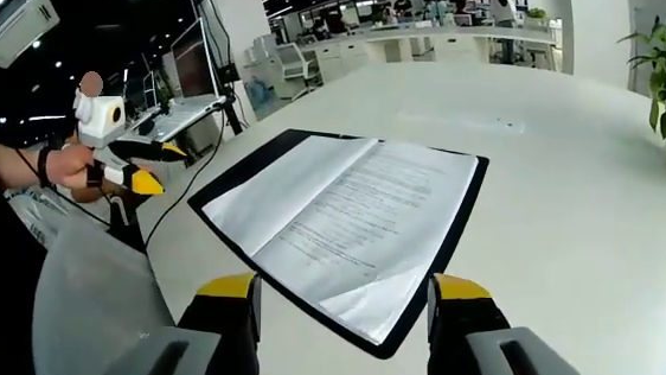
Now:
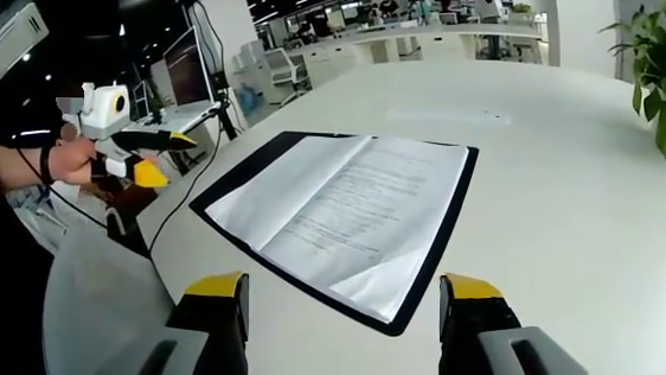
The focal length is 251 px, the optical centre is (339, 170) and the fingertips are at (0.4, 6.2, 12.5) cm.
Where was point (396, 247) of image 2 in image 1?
[393, 264]
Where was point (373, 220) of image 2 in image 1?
[372, 232]
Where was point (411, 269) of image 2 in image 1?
[408, 290]
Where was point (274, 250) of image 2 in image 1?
[267, 258]
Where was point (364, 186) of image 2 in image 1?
[365, 194]
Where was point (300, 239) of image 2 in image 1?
[293, 247]
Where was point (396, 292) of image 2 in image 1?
[389, 313]
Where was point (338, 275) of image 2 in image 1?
[330, 290]
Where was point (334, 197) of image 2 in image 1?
[333, 204]
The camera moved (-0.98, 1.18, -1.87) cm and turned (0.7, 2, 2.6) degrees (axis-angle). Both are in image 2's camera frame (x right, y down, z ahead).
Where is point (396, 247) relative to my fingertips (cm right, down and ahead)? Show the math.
In image 1: (393, 264)
Lens distortion: too large to triangulate
Estimated depth ≈ 25.1 cm
Right of the camera ≈ 6.0 cm
Down from the camera ≈ 8.1 cm
Offset = (right, down, depth) − fingertips = (6.0, 8.1, 25.1) − (0.4, 6.2, 12.5) = (5.6, 1.9, 12.6) cm
Between the fingers? no
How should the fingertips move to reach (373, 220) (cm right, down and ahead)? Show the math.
In image 1: (372, 232)
Lens distortion: small
Without the rotation = (372, 232) rotated by (-0.7, -2, -2.6) degrees = (366, 234)
Parallax in y = 234 − 220 = 14 px
Pixels from centre = 234 − 170 = 64 px
Depth = (focal length × move down − pixels from centre × move ahead) ÷ parallax = (251 × 1.18 − 64 × (-1.87)) ÷ 14 = (296.18 − (-119.68)) ÷ 14 = 415.86 ÷ 14 = 29.7 cm
Right of the camera ≈ 4.2 cm
Down from the camera ≈ 6.0 cm
Offset = (right, down, depth) − fingertips = (4.2, 6.0, 29.7) − (0.4, 6.2, 12.5) = (3.8, -0.2, 17.2) cm
Between the fingers? no
